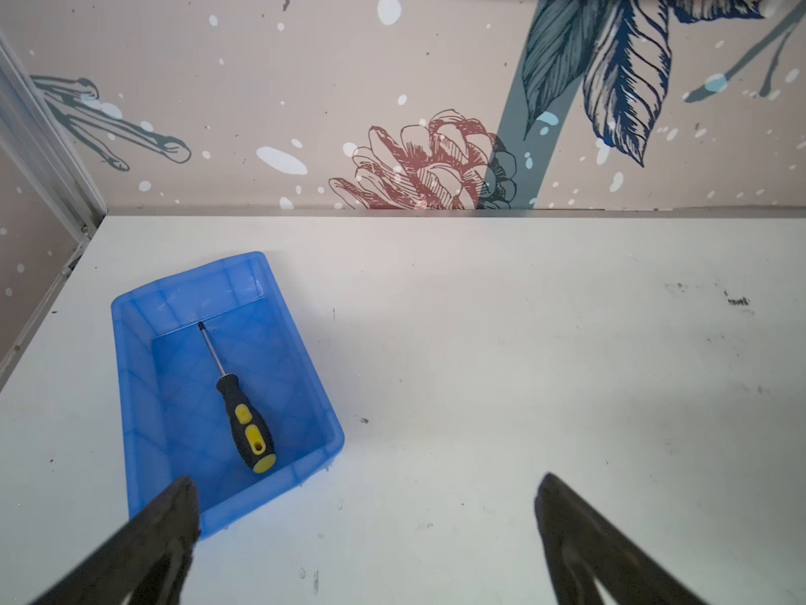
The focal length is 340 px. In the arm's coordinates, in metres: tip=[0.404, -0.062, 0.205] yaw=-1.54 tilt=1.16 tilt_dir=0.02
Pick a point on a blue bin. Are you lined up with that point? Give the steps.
Blue bin: pixel (179, 442)
Going straight down, the gripper lands at: (348, 558)
Offset right in the picture ~ -0.141 m
Offset up in the picture ~ 0.072 m
Picture right, in the arm's axes = (cos(yaw), sin(yaw)) = (cos(-1.54), sin(-1.54)) = (0.031, -1.000)
Picture up, in the arm's axes = (-sin(yaw), cos(yaw)) = (1.000, 0.031)
Move = offset right * picture right + offset up * picture up = -0.141 * (0.031, -1.000) + 0.072 * (1.000, 0.031) = (0.068, 0.143) m
New position = tip + move = (0.404, -0.062) + (0.068, 0.143) = (0.472, 0.081) m
Length of the move = sqrt(0.068**2 + 0.143**2) = 0.158 m
Lined up (within 0.02 m)? 0.158 >= 0.02, so no
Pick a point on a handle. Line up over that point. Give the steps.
Handle: pixel (250, 429)
Going straight down, the gripper lands at: (348, 558)
Offset right in the picture ~ -0.078 m
Offset up in the picture ~ 0.073 m
Picture right, in the arm's axes = (cos(yaw), sin(yaw)) = (cos(-1.54), sin(-1.54)) = (0.031, -1.000)
Picture up, in the arm's axes = (-sin(yaw), cos(yaw)) = (1.000, 0.031)
Move = offset right * picture right + offset up * picture up = -0.078 * (0.031, -1.000) + 0.073 * (1.000, 0.031) = (0.071, 0.080) m
New position = tip + move = (0.404, -0.062) + (0.071, 0.080) = (0.475, 0.018) m
Length of the move = sqrt(0.071**2 + 0.080**2) = 0.107 m
Lined up to begin with (within 0.02 m)? 0.107 >= 0.02, so no
